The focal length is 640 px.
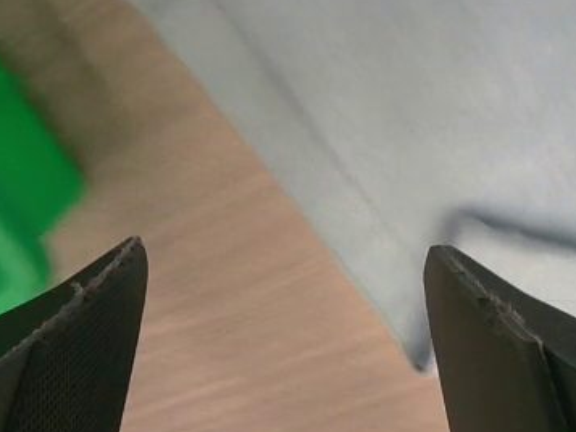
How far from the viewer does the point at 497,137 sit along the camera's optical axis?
7.92 inches

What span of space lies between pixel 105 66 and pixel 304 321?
122 millimetres

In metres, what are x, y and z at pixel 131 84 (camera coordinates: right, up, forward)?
(-0.055, 0.046, 0.221)

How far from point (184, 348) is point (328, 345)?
6.3 centimetres

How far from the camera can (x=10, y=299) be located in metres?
0.195

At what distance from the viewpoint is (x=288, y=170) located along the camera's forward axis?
0.222 metres

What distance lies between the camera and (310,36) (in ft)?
0.649

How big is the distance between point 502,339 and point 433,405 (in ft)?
0.578

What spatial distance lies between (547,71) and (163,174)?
0.137 metres

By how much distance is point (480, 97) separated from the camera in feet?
0.642

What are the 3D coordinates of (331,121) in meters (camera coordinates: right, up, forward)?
(0.015, 0.032, 0.210)

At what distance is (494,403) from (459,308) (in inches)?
0.90

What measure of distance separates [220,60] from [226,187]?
0.048 metres

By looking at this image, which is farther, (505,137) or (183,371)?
(183,371)

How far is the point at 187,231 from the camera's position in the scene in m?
0.245

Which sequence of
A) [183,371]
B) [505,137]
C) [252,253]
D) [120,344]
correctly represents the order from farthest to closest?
[183,371] > [252,253] > [505,137] > [120,344]

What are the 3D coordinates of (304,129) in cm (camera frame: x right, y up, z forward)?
(0.6, 2.9, 21.4)

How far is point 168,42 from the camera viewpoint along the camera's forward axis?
0.209 metres

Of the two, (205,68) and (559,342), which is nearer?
(559,342)

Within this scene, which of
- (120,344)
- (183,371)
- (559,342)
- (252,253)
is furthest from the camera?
(183,371)

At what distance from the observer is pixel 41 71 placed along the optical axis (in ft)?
0.741

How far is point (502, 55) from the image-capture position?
188 millimetres

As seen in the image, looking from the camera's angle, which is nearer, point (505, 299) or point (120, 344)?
point (505, 299)
